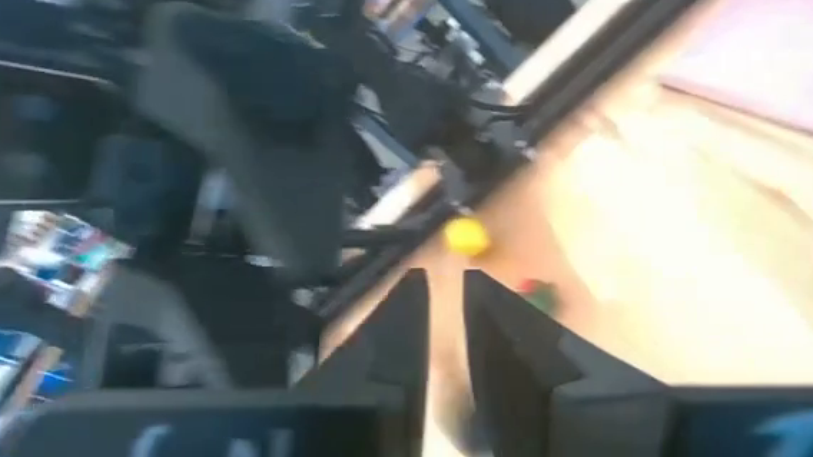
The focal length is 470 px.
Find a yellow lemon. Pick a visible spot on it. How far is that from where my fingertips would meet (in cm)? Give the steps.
Where the fingertips would meet: pixel (454, 293), depth ≈ 10.9 cm
Yellow lemon: pixel (465, 237), depth ≈ 51.6 cm
Forward = object depth - fingertip depth = 51.6 - 10.9 = 40.7 cm
Right of the fingertips ≈ 5.2 cm
Down from the fingertips ≈ 0.7 cm
Straight-line distance = √(forward² + right² + down²) = √(40.7² + 5.2² + 0.7²) = 41.0 cm
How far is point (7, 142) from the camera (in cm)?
13.0
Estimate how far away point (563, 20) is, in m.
2.201
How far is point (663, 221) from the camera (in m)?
0.374
